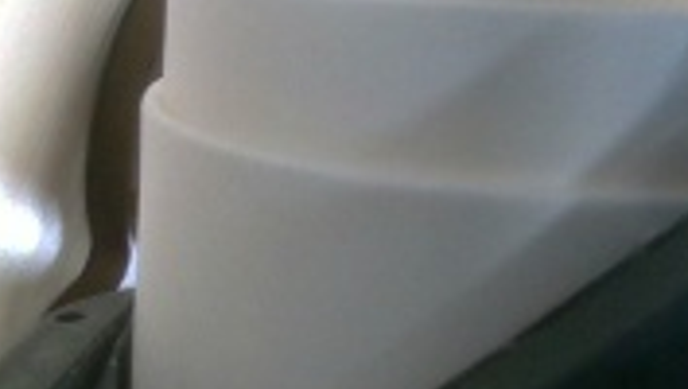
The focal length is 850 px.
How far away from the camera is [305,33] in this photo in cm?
6.2

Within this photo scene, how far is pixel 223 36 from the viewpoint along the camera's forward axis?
6.8cm

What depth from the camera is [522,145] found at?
0.058 meters

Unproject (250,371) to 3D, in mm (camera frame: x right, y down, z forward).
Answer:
(-7, 14, 68)

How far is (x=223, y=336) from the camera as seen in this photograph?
6.9 centimetres

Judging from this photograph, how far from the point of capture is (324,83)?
0.203 ft

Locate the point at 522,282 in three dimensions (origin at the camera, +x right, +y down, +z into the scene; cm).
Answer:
(1.3, 0.6, 5.9)

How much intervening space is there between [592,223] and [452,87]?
0.044 ft

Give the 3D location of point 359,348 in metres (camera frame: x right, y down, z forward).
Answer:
(0.001, 0.012, 0.062)

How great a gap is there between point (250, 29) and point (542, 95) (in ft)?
0.074

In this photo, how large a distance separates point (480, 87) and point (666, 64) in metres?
0.013

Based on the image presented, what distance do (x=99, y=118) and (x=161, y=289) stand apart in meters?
0.142

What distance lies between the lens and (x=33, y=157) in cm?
18.9

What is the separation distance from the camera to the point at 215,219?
6.8cm

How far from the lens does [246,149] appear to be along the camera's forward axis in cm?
6.6

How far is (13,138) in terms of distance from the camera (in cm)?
17.9
